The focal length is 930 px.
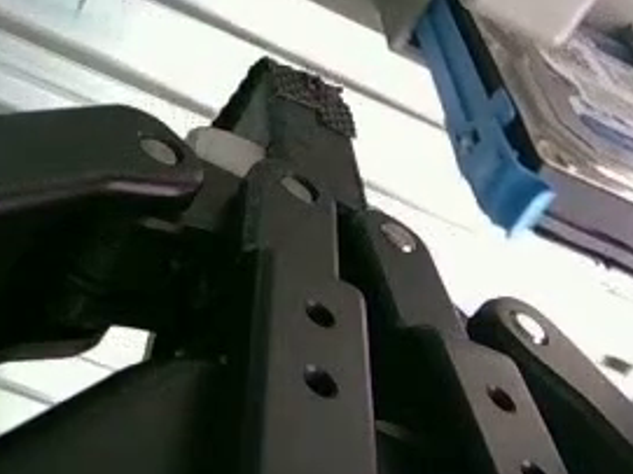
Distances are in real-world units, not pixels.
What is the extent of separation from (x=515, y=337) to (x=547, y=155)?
0.419 feet

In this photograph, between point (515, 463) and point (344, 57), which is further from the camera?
point (344, 57)

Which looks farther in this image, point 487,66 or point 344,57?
point 344,57

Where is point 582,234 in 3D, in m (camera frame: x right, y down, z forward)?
(0.068, -0.001, 0.246)

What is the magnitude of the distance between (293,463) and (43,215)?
39mm

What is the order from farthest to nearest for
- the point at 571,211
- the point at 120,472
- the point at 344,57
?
the point at 344,57
the point at 571,211
the point at 120,472

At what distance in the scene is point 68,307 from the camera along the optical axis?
105 mm

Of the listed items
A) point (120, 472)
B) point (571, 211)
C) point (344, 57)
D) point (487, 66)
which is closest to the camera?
point (120, 472)

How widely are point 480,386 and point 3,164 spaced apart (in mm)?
54

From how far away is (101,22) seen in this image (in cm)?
36.9

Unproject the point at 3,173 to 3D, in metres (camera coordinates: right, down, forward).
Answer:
(-0.032, -0.006, 0.091)

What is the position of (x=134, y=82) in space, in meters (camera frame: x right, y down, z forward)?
(-0.077, -0.065, 0.386)

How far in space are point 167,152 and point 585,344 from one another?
1.337ft

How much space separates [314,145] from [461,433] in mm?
61

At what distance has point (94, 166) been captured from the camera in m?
0.100

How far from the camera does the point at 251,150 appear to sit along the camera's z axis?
0.449 ft

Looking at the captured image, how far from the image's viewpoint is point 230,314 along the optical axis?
0.098 metres

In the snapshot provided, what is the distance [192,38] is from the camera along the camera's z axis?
375 mm

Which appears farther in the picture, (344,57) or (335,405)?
(344,57)

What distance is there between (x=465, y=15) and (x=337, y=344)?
23.6 cm

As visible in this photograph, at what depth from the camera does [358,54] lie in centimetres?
38.2

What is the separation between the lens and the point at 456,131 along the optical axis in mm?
269

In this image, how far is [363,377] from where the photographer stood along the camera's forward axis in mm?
90
